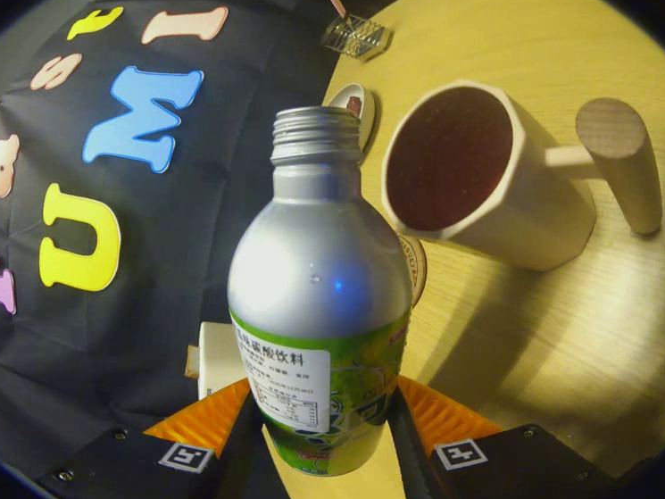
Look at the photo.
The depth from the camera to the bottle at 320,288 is 3.0 inches.
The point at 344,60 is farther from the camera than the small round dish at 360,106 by 8.4 inches.
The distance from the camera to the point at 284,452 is 4.4 inches.
